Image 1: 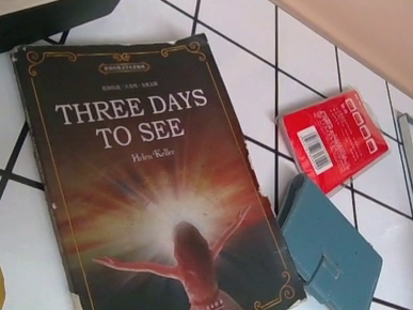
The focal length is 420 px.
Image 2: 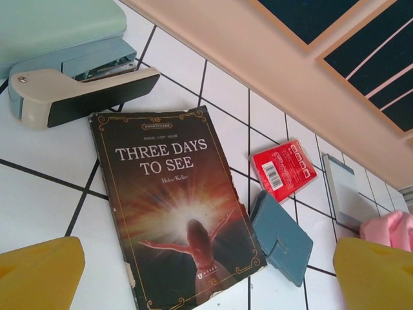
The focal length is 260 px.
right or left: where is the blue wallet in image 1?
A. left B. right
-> B
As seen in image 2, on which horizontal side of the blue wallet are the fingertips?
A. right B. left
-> B
